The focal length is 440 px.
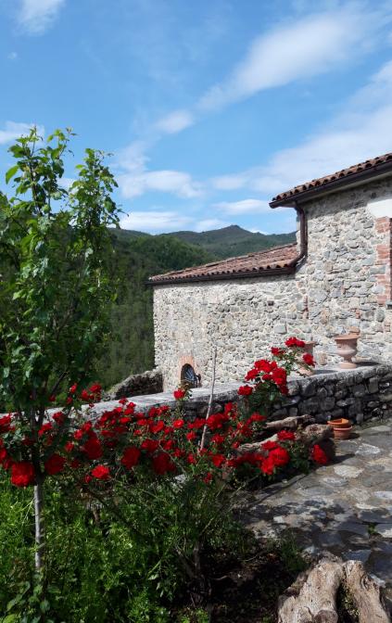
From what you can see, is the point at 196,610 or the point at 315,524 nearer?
the point at 196,610

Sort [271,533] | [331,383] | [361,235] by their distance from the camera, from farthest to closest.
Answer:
[361,235] → [331,383] → [271,533]

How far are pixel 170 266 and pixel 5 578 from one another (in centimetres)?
3130

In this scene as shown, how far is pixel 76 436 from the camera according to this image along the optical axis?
288 centimetres

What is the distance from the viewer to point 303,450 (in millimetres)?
3092

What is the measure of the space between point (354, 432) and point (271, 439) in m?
2.41

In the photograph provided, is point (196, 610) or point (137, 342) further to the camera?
point (137, 342)

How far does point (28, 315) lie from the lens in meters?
2.22

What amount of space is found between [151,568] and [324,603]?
95 cm

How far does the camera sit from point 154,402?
14.6 feet

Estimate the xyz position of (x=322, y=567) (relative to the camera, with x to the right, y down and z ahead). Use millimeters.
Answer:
(666, 1354, 2328)

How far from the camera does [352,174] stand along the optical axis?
21.8 feet

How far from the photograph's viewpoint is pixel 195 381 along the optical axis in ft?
39.0

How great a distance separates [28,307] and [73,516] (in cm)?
149

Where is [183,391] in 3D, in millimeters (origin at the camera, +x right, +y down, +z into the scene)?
(-104, 641, 3525)

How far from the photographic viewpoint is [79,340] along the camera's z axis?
227cm

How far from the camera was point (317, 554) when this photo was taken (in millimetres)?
2900

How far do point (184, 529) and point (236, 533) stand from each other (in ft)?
1.93

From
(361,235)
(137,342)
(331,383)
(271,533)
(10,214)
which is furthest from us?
(137,342)

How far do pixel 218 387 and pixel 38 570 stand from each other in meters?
3.15

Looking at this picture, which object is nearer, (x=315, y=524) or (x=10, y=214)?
(x=10, y=214)

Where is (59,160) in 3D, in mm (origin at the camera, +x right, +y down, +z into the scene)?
(-721, -797, 2332)

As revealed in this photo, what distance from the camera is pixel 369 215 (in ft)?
22.6
